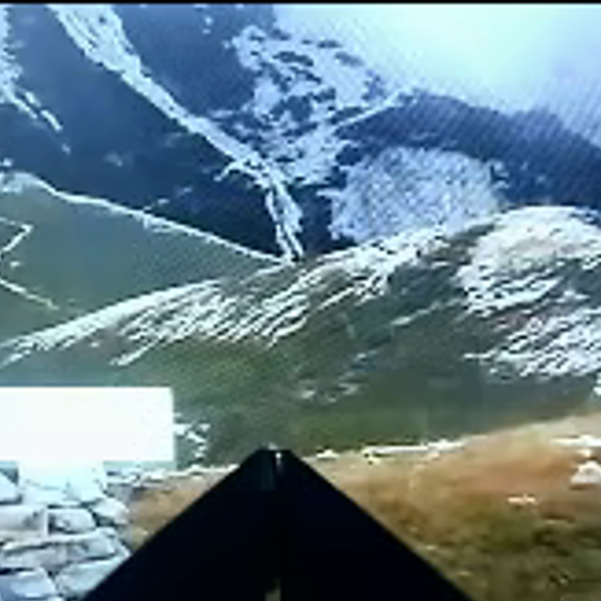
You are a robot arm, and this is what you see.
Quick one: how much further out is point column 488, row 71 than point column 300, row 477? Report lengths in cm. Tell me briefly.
Depth difference is 21.3 centimetres.

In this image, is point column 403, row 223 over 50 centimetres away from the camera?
No.

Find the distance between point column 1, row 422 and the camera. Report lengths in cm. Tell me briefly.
Its depth is about 36.4 centimetres.

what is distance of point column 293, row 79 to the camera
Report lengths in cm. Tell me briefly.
Maybe 36.0 centimetres.

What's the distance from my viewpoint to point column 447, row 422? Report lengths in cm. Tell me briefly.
Looks like 36.1 centimetres.

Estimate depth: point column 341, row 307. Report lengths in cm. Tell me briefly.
About 36.1 centimetres.

